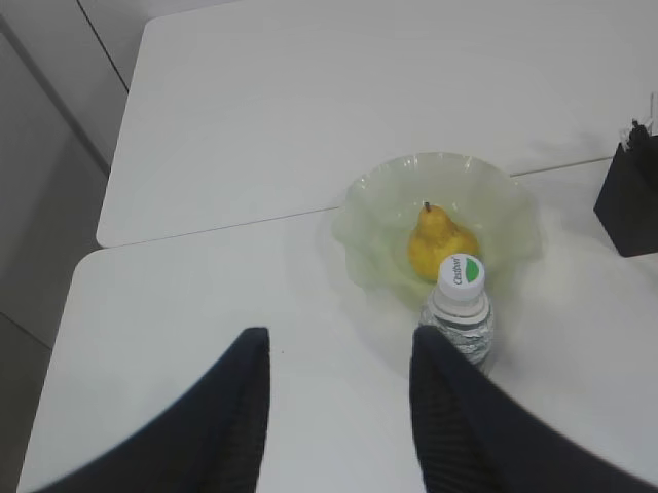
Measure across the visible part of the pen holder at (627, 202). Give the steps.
True size ≈ 11.3 cm
Opposite edges: (626, 151), (626, 256)
Apparent size = 256 − 151 = 105 px
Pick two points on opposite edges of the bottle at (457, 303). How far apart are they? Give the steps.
True size ≈ 5.1 cm
Opposite edges: (432, 292), (492, 318)
Apparent size = √((492 − 432)² + (318 − 292)²) = 65 px
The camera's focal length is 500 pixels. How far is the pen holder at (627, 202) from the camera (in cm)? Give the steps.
Depth = focal length × true size / apparent size = 500 × 11.3 / 105 = 53.8 cm
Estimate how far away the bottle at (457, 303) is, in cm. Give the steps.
Depth = focal length × true size / apparent size = 500 × 5.1 / 65 = 39.2 cm
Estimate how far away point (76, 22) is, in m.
1.030
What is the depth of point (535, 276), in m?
0.546
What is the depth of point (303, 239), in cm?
62.6
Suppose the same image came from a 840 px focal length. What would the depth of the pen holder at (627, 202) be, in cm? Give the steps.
Depth = focal length × true size / apparent size = 840 × 11.3 / 105 = 90.4 cm
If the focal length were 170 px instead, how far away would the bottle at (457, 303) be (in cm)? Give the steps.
Depth = focal length × true size / apparent size = 170 × 5.1 / 65 = 13.3 cm
